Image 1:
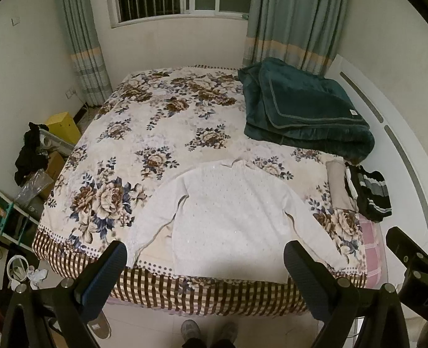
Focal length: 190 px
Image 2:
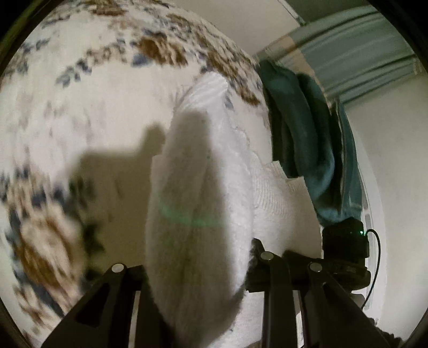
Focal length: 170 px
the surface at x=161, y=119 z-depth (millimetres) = 250
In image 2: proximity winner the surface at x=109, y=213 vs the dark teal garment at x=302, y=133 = surface at x=109, y=213
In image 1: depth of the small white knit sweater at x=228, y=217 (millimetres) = 712
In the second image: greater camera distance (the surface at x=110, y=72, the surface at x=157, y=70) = surface at x=157, y=70
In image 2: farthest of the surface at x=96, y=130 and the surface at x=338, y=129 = surface at x=338, y=129
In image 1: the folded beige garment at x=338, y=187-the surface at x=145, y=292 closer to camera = surface at x=145, y=292
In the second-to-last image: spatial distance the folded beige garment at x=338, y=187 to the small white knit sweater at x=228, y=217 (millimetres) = 611
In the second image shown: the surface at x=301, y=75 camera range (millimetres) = 616
